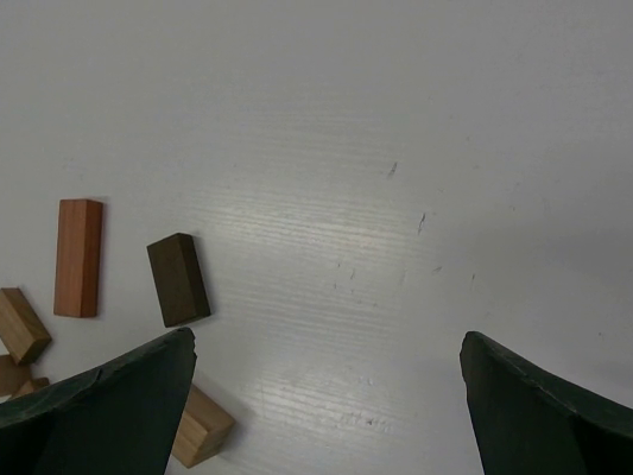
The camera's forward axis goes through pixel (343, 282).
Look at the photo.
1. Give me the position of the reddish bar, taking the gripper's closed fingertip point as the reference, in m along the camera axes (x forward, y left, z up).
(0.199, 0.195, 0.038)
